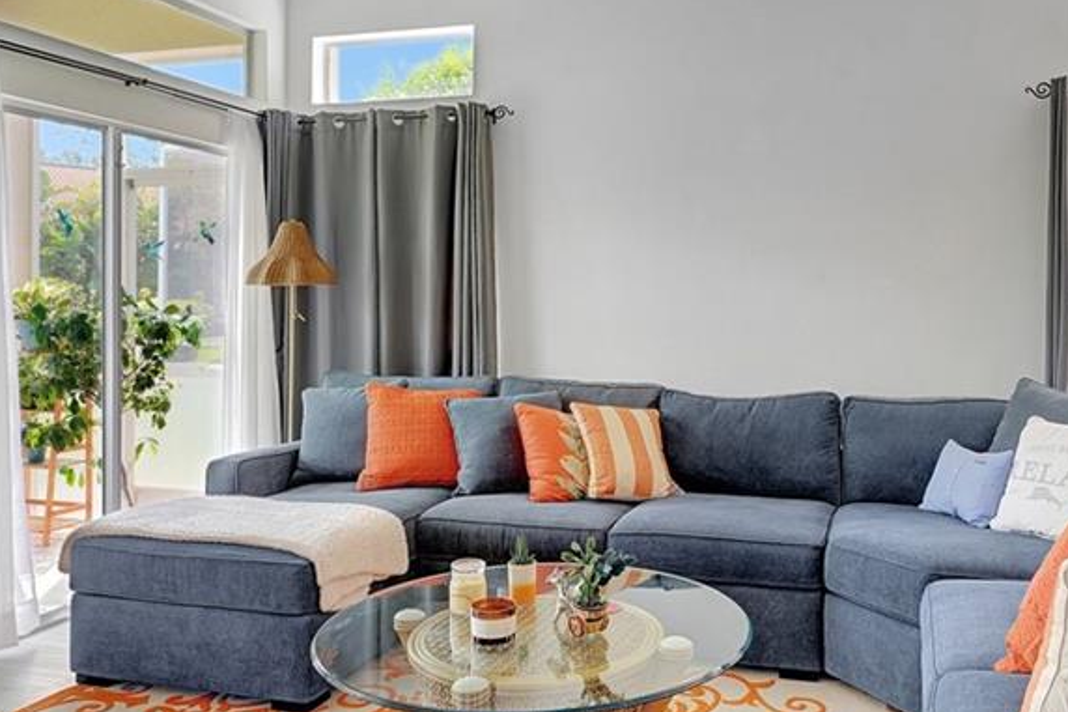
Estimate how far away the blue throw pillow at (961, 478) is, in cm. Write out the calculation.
Opposite edges: (1007, 449), (982, 527)
Physical span ≈ 27.0 cm
Span in the image = √((1007 − 982)² + (527 − 449)²) = 82 px
Focal length ≈ 980 px
Distance = focal length × physical span / span in the image = 980 × 27.0 / 82 = 322.7 cm
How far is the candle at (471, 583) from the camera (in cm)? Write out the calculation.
Opposite edges: (468, 558), (468, 614)
Physical span ≈ 14.0 cm
Span in the image = 614 − 558 = 56 px
Distance = focal length × physical span / span in the image = 980 × 14.0 / 56 = 245.0 cm
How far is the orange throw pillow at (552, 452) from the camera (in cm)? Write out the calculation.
Opposite edges: (545, 406), (562, 502)
Physical span ≈ 37.0 cm
Span in the image = √((562 − 545)² + (502 − 406)²) = 97 px
Distance = focal length × physical span / span in the image = 980 × 37.0 / 97 = 373.8 cm
